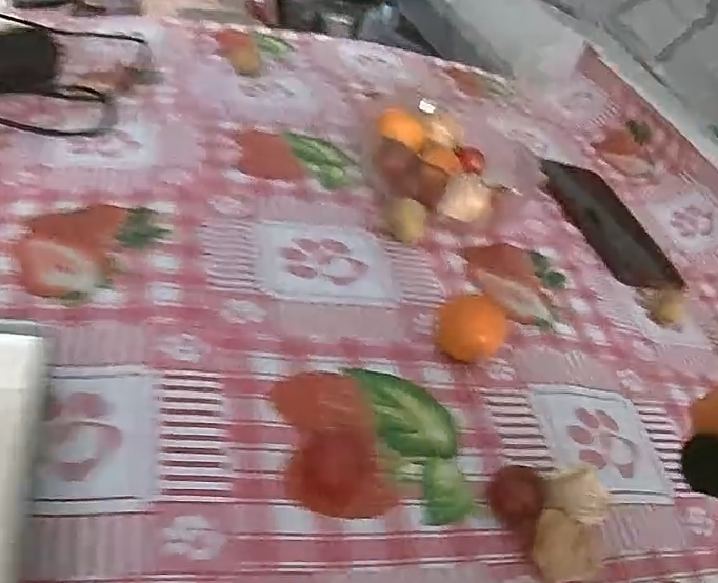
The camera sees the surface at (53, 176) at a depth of 363mm.
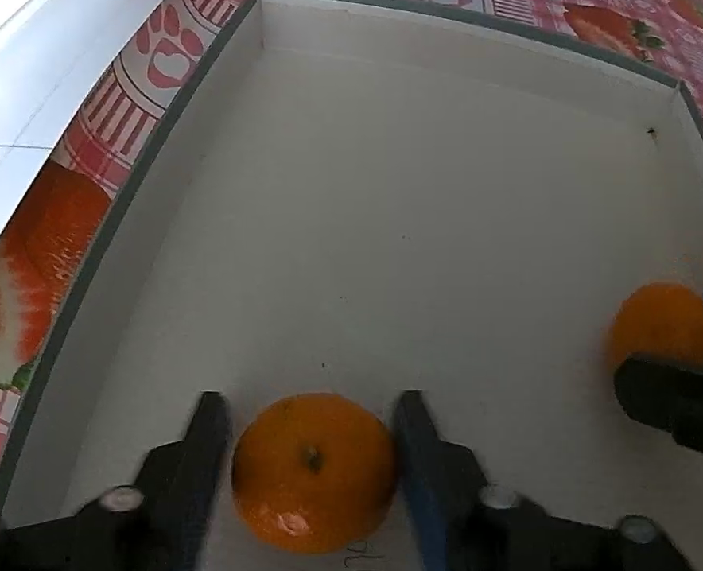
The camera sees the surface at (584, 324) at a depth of 149mm.
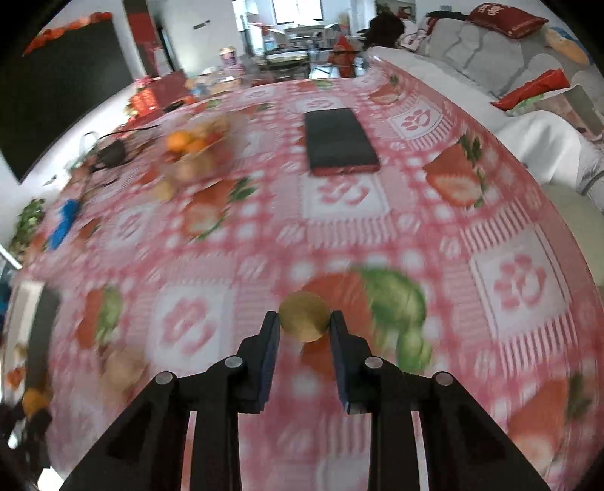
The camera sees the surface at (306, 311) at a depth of 107mm.
